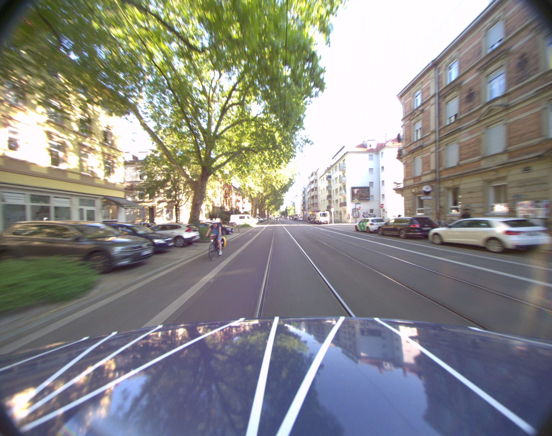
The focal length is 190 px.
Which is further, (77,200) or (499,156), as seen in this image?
(77,200)

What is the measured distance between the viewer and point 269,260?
7.62 metres

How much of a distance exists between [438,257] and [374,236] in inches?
359

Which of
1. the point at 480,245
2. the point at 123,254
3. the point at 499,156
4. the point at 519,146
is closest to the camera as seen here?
the point at 123,254

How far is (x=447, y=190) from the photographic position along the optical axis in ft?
55.6

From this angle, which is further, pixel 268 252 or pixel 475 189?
pixel 475 189

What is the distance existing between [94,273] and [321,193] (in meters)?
61.2

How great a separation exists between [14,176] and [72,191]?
3567 millimetres

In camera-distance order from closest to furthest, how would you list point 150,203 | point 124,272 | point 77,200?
point 124,272
point 77,200
point 150,203

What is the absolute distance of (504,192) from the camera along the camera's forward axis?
45.2 ft

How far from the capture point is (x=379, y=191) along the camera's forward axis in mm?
38743

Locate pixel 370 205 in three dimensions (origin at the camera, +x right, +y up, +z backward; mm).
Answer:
(18726, 2841, -38788)

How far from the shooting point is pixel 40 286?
12.9 ft

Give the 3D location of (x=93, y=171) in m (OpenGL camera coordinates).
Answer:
(-17.34, 4.57, -18.33)

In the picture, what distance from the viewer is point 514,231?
730 cm

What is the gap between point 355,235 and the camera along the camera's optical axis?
17396mm

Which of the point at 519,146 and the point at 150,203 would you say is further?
the point at 150,203

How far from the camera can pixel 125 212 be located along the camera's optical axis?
22.0 meters

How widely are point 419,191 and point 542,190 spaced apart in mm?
9082

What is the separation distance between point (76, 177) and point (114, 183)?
385 cm

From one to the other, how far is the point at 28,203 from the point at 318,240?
20.4m

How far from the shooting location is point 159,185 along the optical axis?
91.8ft

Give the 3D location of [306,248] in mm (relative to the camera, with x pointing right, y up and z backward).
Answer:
(1525, -1488, -10048)
